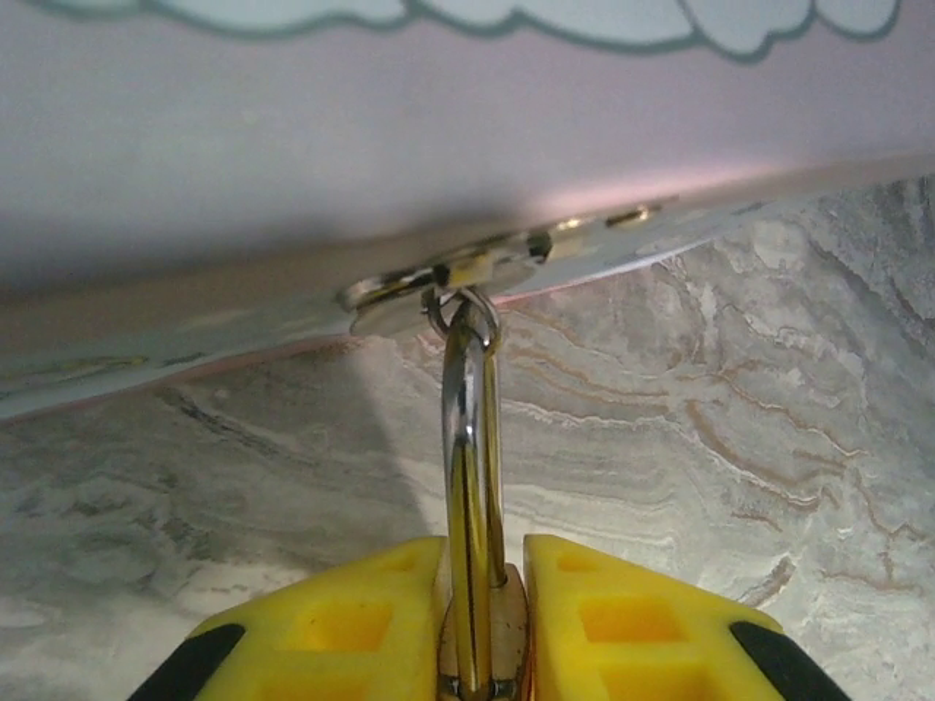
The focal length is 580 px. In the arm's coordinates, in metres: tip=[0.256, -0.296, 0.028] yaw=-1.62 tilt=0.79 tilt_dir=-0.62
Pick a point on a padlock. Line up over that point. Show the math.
Padlock: pixel (506, 631)
Spot straight below the gripper: (447, 555)
Offset right in the image ≈ -0.010 m (measured in the arm's xy plane; from this camera angle, the point appears right of the landing spot)
Offset up in the image ≈ -0.003 m
Image right, in the arm's axes = (cos(yaw), sin(yaw)) = (cos(-1.62), sin(-1.62)) = (-0.049, -0.999)
Image up, in the arm's axes = (-sin(yaw), cos(yaw)) = (0.999, -0.049)
Move = offset right * image right + offset up * image up = -0.010 * (-0.049, -0.999) + (-0.003) * (0.999, -0.049) = (-0.003, 0.010) m
Target = tip + move = (0.256, -0.296) + (-0.003, 0.010) = (0.253, -0.286) m
Distance to move = sqrt((-0.003)^2 + 0.010^2) = 0.010 m
Already lined up (within 0.02 m)? 0.010 < 0.02, so yes
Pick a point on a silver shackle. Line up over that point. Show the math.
Silver shackle: pixel (471, 437)
Spot straight below the gripper: (447, 555)
Offset right in the image ≈ -0.019 m (measured in the arm's xy plane; from this camera angle, the point appears right of the landing spot)
Offset up in the image ≈ 0.019 m
Image right, in the arm's axes = (cos(yaw), sin(yaw)) = (cos(-1.62), sin(-1.62)) = (-0.049, -0.999)
Image up, in the arm's axes = (-sin(yaw), cos(yaw)) = (0.999, -0.049)
Move = offset right * image right + offset up * image up = -0.019 * (-0.049, -0.999) + 0.019 * (0.999, -0.049) = (0.020, 0.018) m
Target = tip + move = (0.256, -0.296) + (0.020, 0.018) = (0.276, -0.278) m
Distance to move = sqrt(0.020^2 + 0.018^2) = 0.027 m
Already lined up (within 0.02 m)? 0.027 >= 0.02, so no
